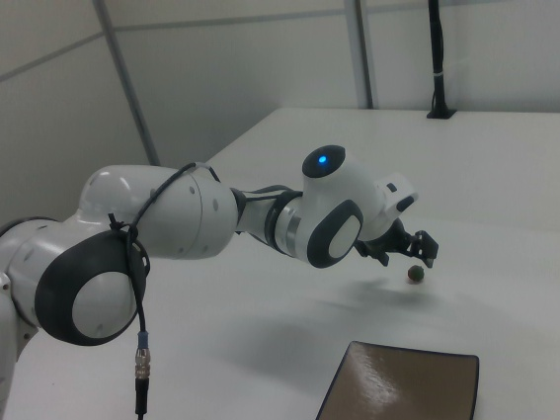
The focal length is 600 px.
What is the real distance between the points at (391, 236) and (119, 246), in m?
0.523
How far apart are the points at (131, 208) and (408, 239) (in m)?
0.540
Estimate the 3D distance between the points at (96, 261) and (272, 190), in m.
0.425
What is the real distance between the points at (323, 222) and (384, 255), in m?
0.311
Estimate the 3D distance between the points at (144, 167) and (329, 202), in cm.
29.1
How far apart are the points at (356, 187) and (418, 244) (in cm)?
19.9
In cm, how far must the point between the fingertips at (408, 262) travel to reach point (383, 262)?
4.7
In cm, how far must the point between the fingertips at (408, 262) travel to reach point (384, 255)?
4.7
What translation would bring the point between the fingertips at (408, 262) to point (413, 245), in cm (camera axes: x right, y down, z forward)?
-0.1, -3.3, -6.3
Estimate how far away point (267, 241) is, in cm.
95.1
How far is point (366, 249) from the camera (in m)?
1.136
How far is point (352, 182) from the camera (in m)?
0.886
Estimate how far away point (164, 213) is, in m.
0.666
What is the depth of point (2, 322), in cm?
57.3
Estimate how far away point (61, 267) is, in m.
0.563
